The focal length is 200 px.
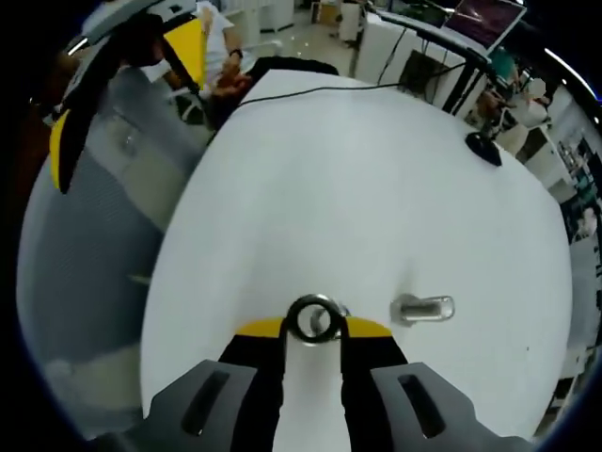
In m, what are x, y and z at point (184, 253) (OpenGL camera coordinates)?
(-0.125, -0.024, -0.175)

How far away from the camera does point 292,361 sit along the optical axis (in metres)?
0.15

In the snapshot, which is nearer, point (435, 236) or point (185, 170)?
point (435, 236)

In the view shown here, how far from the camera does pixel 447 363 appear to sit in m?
0.14

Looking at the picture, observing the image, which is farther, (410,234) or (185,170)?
(185,170)

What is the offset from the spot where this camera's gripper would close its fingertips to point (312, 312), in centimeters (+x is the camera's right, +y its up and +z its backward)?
(0.0, -0.9, -3.7)

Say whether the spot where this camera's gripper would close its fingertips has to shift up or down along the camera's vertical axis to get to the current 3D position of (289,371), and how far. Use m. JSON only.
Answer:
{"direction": "down", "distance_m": 0.062}

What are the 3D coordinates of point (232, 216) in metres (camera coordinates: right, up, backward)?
(-0.075, 0.014, -0.191)

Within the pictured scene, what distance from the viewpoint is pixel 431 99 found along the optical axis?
4.521 ft

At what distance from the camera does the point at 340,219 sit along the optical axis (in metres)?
0.20

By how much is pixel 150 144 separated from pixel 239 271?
19.2cm

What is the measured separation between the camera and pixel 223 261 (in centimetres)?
17.5

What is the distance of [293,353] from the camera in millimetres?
149

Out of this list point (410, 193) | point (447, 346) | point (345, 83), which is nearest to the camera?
point (447, 346)

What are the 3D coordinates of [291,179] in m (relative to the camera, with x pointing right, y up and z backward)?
(-0.018, 0.054, -0.209)

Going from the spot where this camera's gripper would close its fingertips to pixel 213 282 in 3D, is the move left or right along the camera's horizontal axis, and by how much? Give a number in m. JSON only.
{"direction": "left", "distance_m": 0.091}

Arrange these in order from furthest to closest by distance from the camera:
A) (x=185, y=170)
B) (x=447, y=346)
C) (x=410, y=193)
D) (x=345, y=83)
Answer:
(x=345, y=83) → (x=185, y=170) → (x=410, y=193) → (x=447, y=346)

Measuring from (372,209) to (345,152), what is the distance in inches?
3.18

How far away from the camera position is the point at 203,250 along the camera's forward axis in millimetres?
178

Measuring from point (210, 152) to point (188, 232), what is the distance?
0.360 feet

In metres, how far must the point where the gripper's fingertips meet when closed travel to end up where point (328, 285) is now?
0.05

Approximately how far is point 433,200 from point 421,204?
0.02 m

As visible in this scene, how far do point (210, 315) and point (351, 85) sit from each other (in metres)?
0.42

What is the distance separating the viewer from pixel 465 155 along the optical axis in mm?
251

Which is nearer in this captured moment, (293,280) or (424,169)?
(293,280)

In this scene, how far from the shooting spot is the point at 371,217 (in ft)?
0.65

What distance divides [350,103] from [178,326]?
377 millimetres
